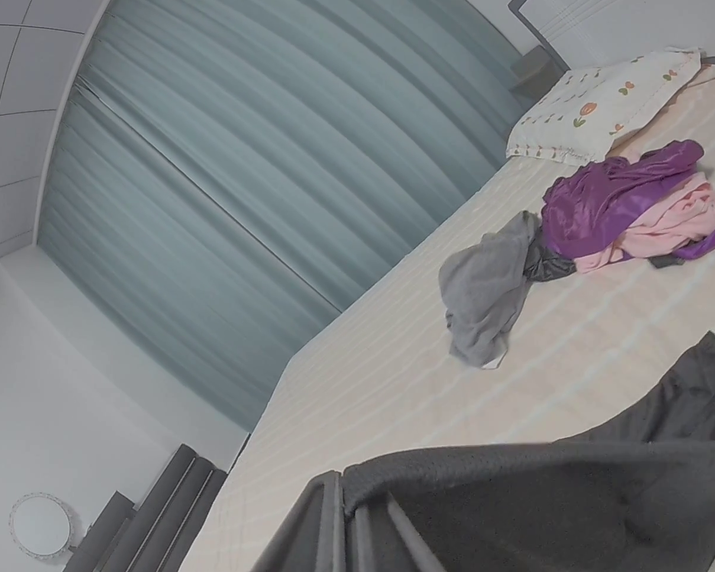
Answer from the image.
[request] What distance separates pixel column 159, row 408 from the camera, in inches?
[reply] About 84.1 inches.
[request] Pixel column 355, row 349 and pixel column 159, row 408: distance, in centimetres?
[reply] About 215.6 centimetres.
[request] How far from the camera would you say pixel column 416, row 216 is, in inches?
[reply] About 63.6 inches.
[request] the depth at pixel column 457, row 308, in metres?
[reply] About 0.503 metres.
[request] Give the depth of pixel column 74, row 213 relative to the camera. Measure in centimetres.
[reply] About 187.6 centimetres.
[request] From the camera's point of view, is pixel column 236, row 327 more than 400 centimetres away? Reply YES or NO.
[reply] NO.
